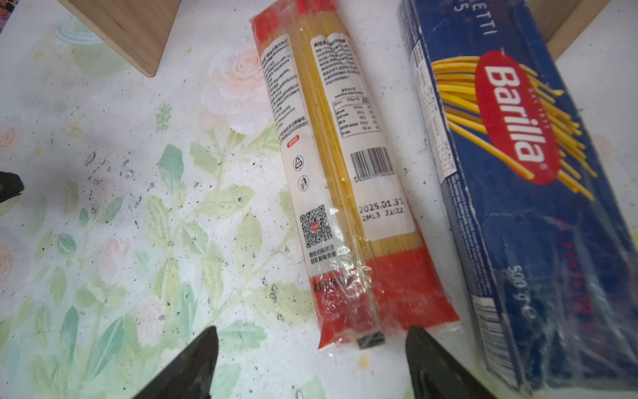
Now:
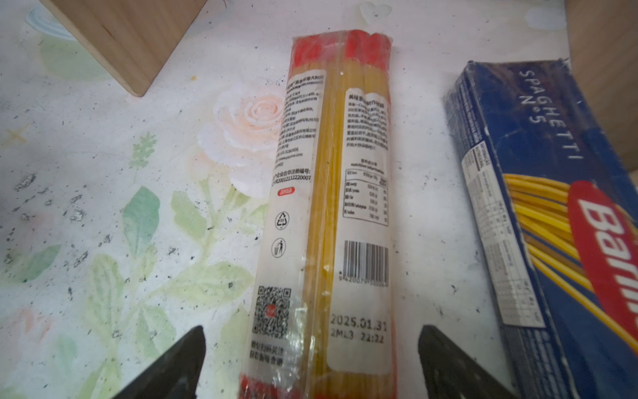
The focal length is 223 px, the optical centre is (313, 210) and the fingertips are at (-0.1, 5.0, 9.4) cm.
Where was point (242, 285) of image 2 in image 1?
[248, 198]
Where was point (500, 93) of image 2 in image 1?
out of view
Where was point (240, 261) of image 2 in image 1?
[244, 182]
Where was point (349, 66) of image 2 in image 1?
[305, 20]
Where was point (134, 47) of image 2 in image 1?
[140, 34]
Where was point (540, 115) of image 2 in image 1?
[464, 3]
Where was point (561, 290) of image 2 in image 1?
[465, 139]
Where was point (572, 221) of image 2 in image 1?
[477, 85]
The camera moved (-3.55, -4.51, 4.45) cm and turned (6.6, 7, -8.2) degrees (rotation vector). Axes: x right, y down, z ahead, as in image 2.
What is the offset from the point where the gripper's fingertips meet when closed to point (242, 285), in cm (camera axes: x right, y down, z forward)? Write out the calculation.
In image 1: (248, 198)
Lens distortion: small, but non-square pixels can throw off triangulation
Depth ≈ 15.1 cm
Right of the camera ≈ -4.8 cm
Down from the camera ≈ 4.7 cm
From the fingertips = (right, down, depth) - fingertips = (-4.8, 4.7, 15.1) - (-0.1, 5.0, 9.4) = (-4.7, -0.3, 5.7) cm
Would closing now pinch that exact spot? no
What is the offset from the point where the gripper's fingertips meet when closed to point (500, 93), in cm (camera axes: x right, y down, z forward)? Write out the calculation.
In image 1: out of view, so can't triangulate
Depth ≈ 14.2 cm
Right of the camera ≈ 12.0 cm
Down from the camera ≈ -7.0 cm
From the fingertips = (right, down, depth) - fingertips = (12.0, -7.0, 14.2) - (-0.1, 5.0, 9.4) = (12.1, -12.0, 4.8) cm
Would closing now pinch that exact spot? no
